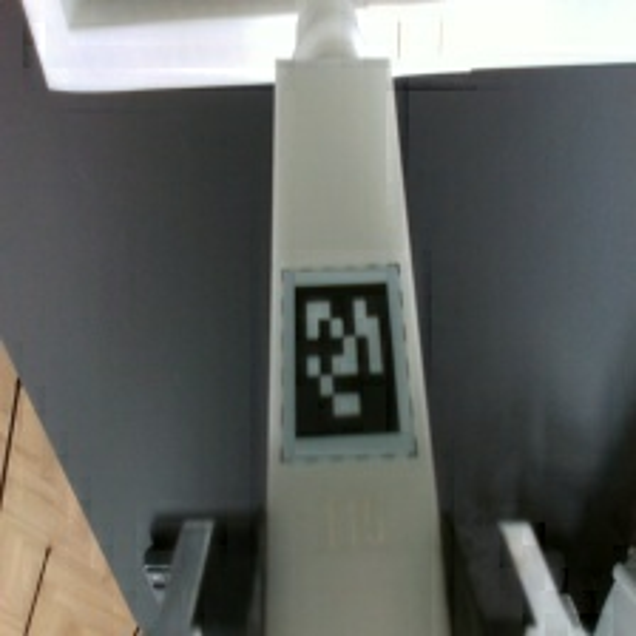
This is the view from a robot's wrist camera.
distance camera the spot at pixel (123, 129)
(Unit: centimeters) About 29.0 centimeters
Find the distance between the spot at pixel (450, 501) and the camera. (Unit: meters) About 0.431 meters
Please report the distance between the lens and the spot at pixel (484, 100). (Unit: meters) About 0.265 meters
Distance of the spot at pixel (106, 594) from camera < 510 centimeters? Yes
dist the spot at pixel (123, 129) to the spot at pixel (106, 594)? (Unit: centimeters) About 296.1 centimeters
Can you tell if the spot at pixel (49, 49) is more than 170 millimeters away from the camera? Yes
